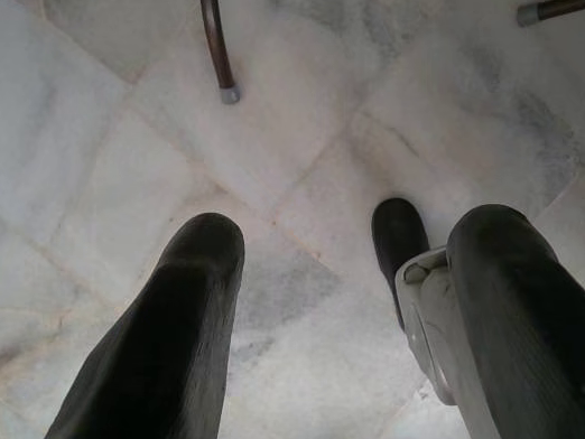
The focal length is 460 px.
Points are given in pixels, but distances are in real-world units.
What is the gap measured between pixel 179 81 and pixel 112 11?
13.6cm

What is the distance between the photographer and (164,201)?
2.142ft

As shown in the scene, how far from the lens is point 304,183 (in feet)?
2.044

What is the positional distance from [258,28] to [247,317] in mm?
398

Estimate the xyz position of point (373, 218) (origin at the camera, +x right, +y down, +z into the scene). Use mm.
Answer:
(109, -1, 608)

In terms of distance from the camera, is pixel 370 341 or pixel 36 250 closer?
pixel 370 341

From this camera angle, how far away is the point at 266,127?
0.624 meters

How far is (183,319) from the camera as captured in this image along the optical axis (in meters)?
0.067

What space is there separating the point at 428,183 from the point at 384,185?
0.190 feet

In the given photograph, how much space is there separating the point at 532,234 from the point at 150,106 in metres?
0.631

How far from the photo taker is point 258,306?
25.39 inches

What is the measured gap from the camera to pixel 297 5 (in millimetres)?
606

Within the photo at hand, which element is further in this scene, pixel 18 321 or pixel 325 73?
pixel 18 321

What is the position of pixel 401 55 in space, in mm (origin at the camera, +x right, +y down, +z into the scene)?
(144, -217, 594)

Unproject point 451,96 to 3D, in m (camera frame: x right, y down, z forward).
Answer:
(0.209, -0.162, 0.589)

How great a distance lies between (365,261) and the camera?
61.8cm

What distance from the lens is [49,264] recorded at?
0.689m

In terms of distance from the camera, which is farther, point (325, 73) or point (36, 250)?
point (36, 250)

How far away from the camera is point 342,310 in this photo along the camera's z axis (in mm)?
628

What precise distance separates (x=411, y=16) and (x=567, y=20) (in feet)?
0.646

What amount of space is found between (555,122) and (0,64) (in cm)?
77.5
